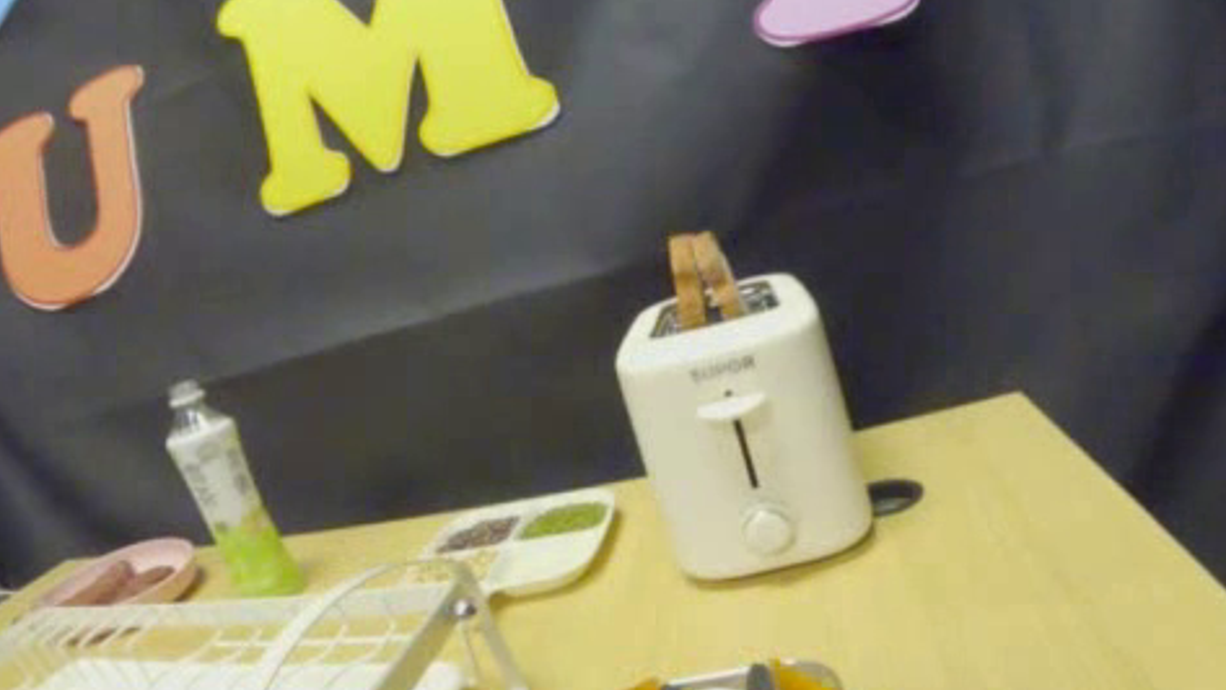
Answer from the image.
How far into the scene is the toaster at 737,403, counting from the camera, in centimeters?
44.1
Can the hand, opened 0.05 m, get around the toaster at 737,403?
No
